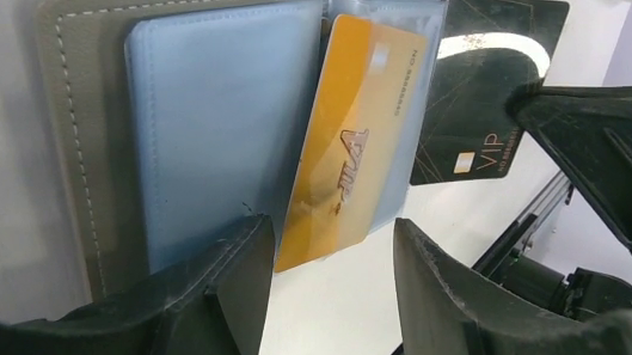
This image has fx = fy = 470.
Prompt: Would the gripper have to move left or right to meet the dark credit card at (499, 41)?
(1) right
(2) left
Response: 1

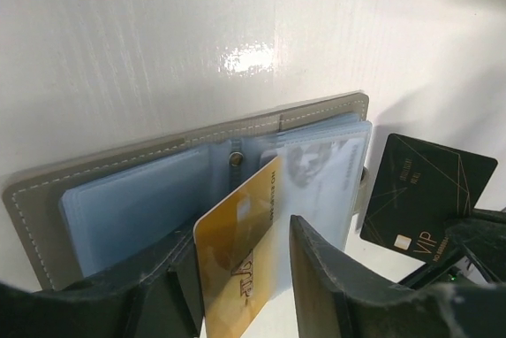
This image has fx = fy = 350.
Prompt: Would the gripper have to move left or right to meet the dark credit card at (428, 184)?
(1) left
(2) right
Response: 2

